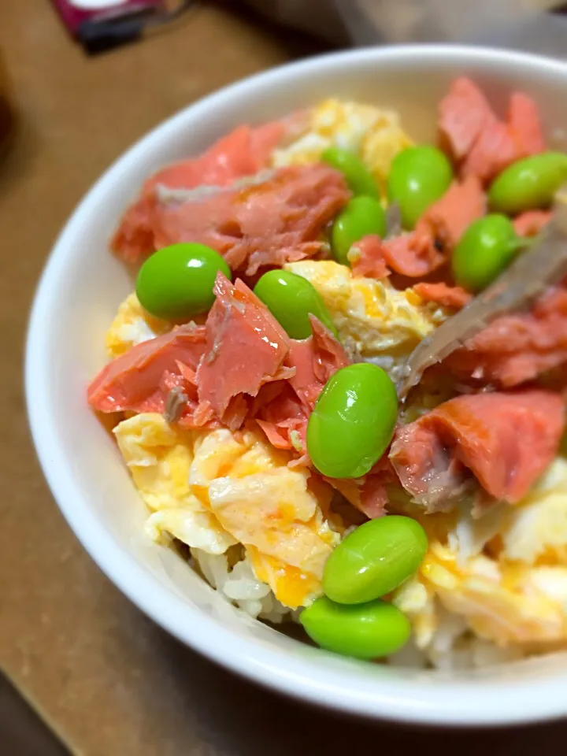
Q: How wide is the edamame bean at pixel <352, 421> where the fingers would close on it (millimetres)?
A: Looks like 11 millimetres.
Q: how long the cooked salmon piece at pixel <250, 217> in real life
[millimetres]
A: I'd guess 36 millimetres.
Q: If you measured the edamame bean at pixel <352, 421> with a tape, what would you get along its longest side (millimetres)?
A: It measures roughly 16 millimetres.
